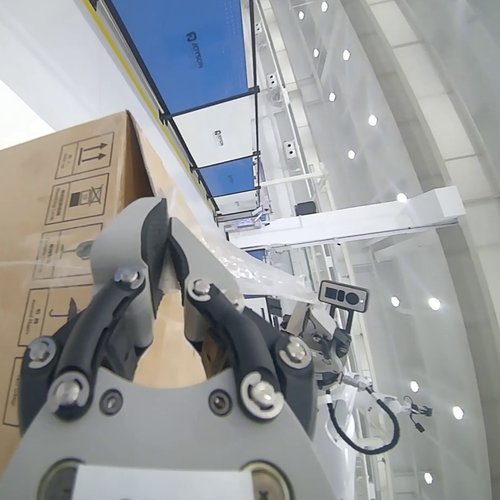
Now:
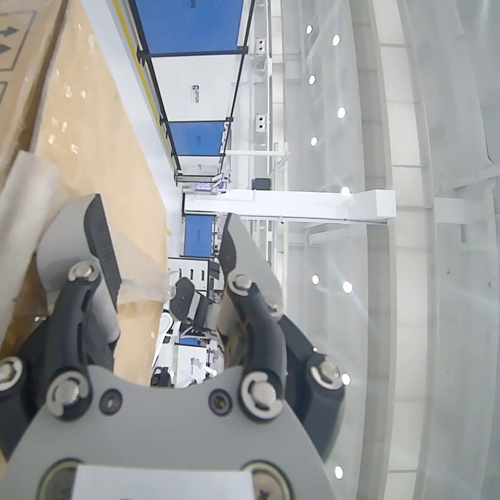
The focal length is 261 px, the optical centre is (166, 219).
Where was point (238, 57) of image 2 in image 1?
[251, 97]
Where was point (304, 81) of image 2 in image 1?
[324, 100]
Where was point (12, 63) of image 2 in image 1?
[108, 162]
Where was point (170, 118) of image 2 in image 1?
[199, 164]
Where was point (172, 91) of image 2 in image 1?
[197, 140]
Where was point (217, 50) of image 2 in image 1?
[231, 96]
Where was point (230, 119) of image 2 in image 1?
[257, 152]
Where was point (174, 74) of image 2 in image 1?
[196, 126]
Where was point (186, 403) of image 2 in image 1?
on the gripper
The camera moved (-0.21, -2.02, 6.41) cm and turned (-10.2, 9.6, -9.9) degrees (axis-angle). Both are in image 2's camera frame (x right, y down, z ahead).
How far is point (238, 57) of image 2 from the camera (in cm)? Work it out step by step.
In image 1: (251, 97)
Lens distortion: small
Corrected for the turn = (251, 97) rotated by (10.2, -9.6, 9.9) degrees = (235, 57)
Parallax in x = 235 − 238 = -3 px, too small to triangulate
Depth by eye ≈ 270.9 cm
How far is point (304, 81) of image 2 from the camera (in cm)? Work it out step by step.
In image 1: (324, 100)
Lens distortion: small
Corrected for the turn = (324, 100) rotated by (10.2, -9.6, 9.9) degrees = (302, 80)
Parallax in x = 302 − 304 = -2 px, too small to triangulate
Depth by eye ≈ 855.8 cm
